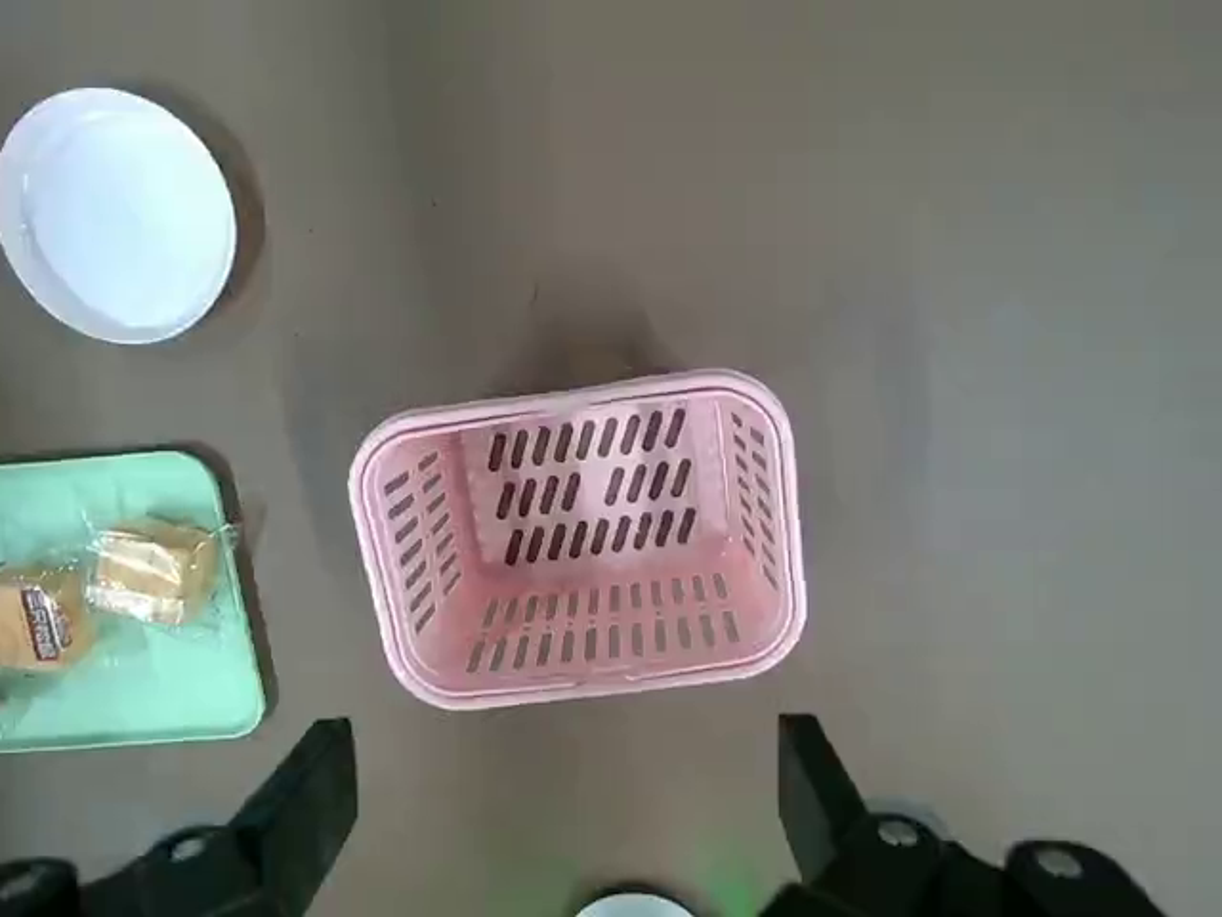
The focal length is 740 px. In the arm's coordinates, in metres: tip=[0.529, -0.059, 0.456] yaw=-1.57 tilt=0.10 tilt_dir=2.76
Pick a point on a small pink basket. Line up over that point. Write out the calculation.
Small pink basket: pixel (571, 660)
Spot straight below the gripper: (625, 411)
Offset right in the image ≈ -0.036 m
Offset up in the image ≈ -0.157 m
Image right, in the arm's axes = (cos(yaw), sin(yaw)) = (cos(-1.57), sin(-1.57)) = (0.001, -1.000)
Image up, in the arm's axes = (-sin(yaw), cos(yaw)) = (1.000, 0.001)
Move = offset right × image right + offset up × image up = -0.036 × (0.001, -1.000) + (-0.157) × (1.000, 0.001) = (-0.157, 0.036) m
Target = tip + move = (0.529, -0.059) + (-0.157, 0.036) = (0.372, -0.023) m
Length of the move = √((-0.157)² + 0.036²) = 0.161 m
Lined up before moving (within 0.02 m)? 0.161 ≥ 0.02, so no
